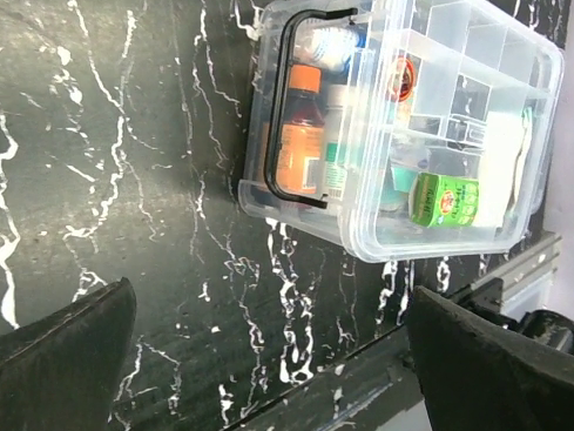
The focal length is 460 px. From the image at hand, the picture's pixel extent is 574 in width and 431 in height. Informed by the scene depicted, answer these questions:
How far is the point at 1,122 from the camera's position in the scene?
240 millimetres

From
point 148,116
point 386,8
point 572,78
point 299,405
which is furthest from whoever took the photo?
point 572,78

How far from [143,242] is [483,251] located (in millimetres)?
244

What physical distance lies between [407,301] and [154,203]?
0.333 meters

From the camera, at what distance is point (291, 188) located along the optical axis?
322 mm

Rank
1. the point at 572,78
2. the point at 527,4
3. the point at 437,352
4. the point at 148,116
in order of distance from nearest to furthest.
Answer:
the point at 437,352, the point at 148,116, the point at 527,4, the point at 572,78

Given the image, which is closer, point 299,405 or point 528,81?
point 528,81

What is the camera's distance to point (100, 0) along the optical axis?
261mm

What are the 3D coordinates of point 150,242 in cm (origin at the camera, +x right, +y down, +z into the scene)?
(-9.2, 1.8, 30.8)

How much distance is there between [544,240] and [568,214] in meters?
0.058

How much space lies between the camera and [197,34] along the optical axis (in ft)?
0.991

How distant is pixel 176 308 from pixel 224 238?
0.062 metres

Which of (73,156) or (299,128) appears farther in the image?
(299,128)

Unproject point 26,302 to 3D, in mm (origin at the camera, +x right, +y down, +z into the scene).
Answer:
(-154, 51, 264)

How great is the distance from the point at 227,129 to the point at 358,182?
0.123m

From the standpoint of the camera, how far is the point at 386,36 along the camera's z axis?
0.782 feet

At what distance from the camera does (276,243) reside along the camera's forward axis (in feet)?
1.253

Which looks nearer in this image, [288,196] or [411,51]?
[411,51]

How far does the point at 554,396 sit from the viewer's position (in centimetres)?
7.0

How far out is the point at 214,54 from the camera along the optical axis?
1.026ft

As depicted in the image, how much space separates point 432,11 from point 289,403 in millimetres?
350

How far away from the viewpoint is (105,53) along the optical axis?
0.878 ft

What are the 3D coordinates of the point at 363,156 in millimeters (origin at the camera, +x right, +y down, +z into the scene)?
(40, -31, 247)
